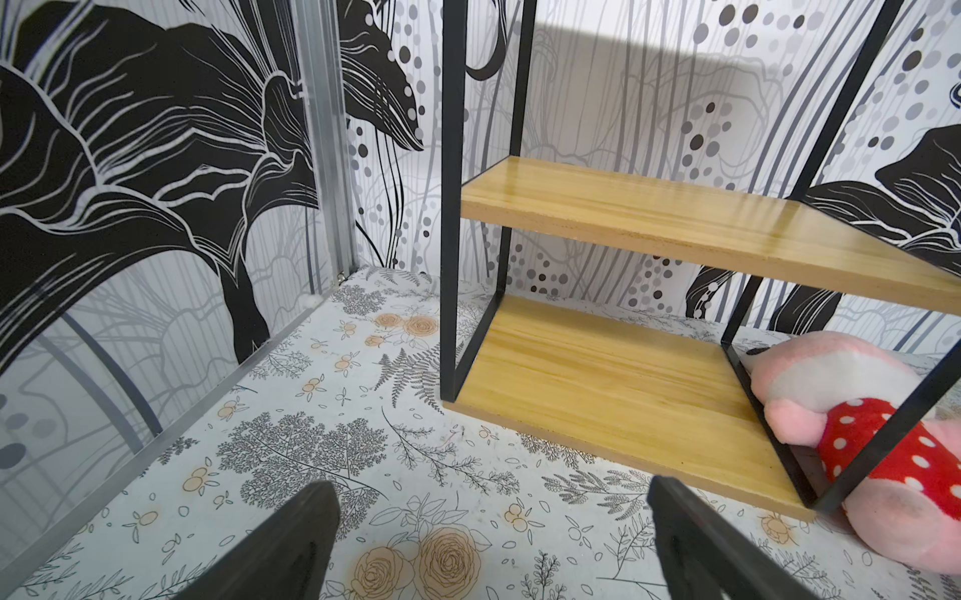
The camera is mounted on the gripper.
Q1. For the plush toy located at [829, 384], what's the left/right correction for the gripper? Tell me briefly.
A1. Just about 283 millimetres to the right.

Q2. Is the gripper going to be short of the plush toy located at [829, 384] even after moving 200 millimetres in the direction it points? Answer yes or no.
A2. No

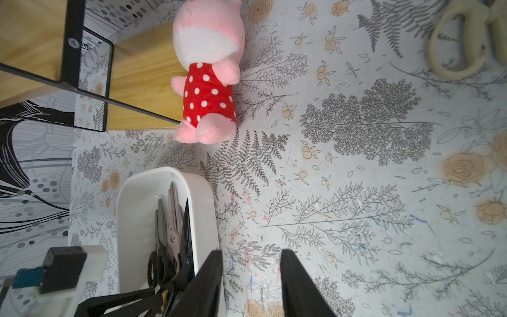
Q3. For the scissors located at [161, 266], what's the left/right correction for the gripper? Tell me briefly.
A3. Just about 151 millimetres to the left.

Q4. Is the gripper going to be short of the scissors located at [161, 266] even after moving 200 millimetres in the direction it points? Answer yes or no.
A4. No

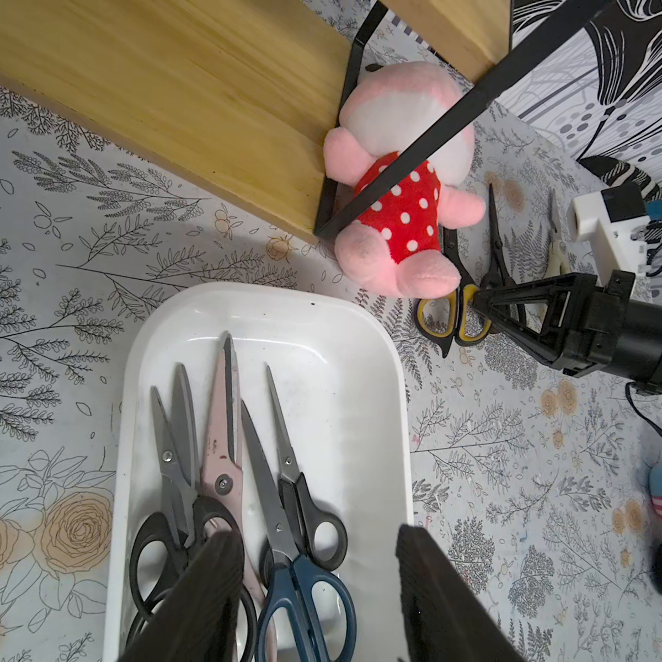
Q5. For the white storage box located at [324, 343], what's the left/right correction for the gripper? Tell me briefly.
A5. Just about 7 millimetres to the right.

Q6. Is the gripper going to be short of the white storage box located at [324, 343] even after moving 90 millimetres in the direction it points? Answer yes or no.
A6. Yes

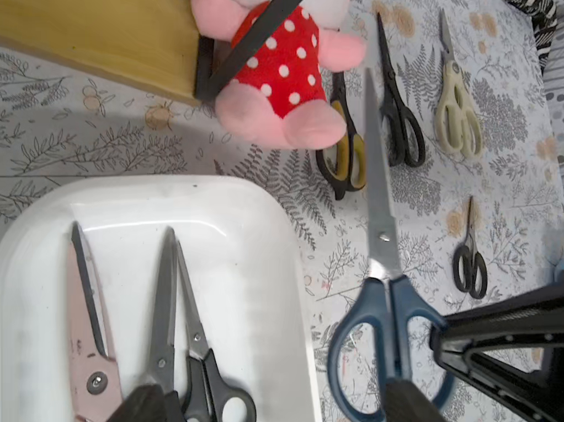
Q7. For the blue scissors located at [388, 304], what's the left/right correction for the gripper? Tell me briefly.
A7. Just about 62 millimetres to the right.

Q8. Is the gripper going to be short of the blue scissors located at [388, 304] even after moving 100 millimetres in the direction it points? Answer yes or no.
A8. No

